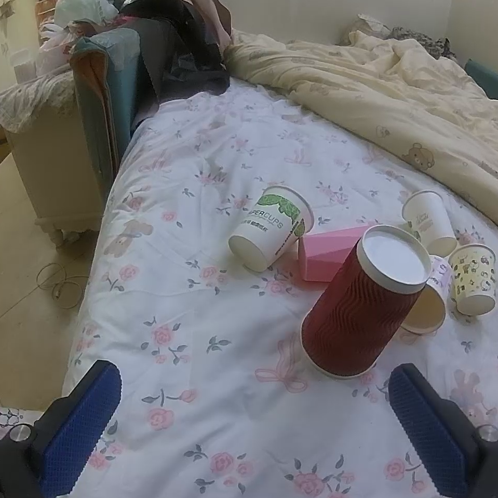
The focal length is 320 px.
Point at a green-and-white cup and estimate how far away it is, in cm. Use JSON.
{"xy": [273, 234], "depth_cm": 32.7}
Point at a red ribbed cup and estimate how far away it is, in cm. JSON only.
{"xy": [361, 306], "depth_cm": 22.4}
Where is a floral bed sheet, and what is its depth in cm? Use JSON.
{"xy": [231, 439], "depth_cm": 22.8}
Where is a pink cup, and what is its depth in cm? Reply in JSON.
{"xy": [330, 251], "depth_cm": 32.3}
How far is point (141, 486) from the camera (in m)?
0.182
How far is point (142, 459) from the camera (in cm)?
19.8
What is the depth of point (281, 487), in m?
0.203
